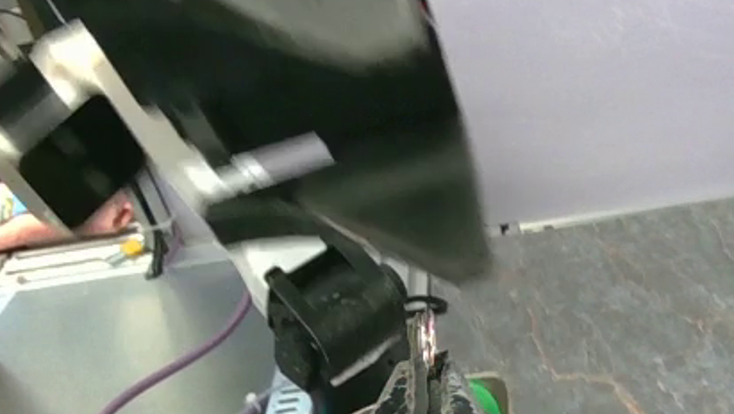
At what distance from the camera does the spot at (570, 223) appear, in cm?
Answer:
74.1 cm.
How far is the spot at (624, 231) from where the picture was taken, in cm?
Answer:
70.8 cm.
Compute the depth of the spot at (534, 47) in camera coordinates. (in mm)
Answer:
744 mm.
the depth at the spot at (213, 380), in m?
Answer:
0.664 m.
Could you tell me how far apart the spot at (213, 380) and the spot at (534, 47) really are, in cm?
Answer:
42.7 cm.
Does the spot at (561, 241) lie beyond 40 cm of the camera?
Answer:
Yes.
